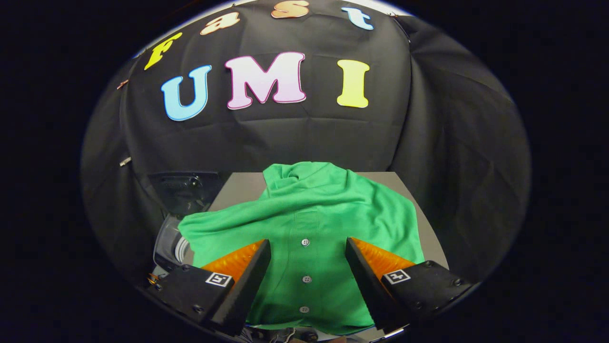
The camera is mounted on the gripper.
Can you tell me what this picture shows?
A wide-angle view shows two gripper fingers over a green buttoned shirt on a grey table, with a black cloth backdrop behind it carrying colourful letters.
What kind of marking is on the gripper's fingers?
Each side has a small square black-and-white marker.
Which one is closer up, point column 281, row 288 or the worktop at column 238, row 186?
Checking point column 281, row 288 against the worktop at column 238, row 186, the one with less depth is point column 281, row 288.
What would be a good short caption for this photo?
A gripper reaches toward a garment laid out on a table.
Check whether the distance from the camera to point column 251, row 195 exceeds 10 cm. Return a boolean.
True
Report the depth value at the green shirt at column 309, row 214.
From the look of it, the green shirt at column 309, row 214 is 18.9 cm from the camera.
